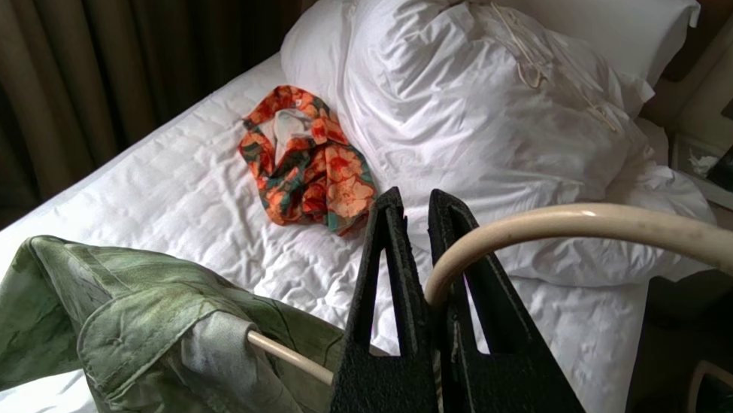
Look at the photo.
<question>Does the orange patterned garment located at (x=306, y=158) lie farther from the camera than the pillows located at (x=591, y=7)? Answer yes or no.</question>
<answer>No.</answer>
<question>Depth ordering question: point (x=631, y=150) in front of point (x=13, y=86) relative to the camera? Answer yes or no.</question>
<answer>Yes.</answer>
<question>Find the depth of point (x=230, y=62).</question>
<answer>2.09 m.</answer>
